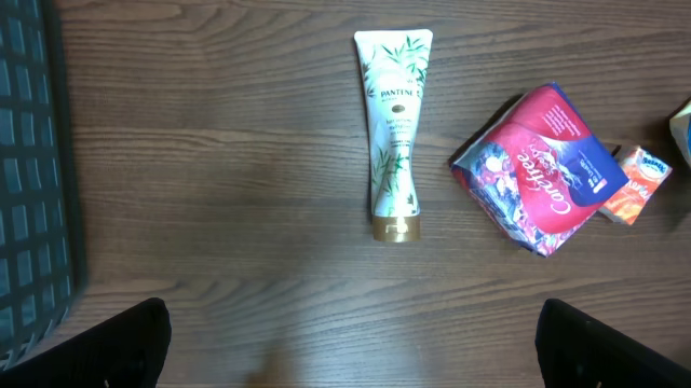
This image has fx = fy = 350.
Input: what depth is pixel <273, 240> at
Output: 38.0 centimetres
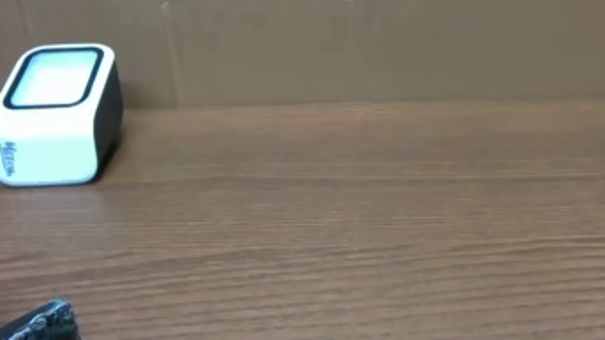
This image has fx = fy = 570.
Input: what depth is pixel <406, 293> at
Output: 36.8 centimetres
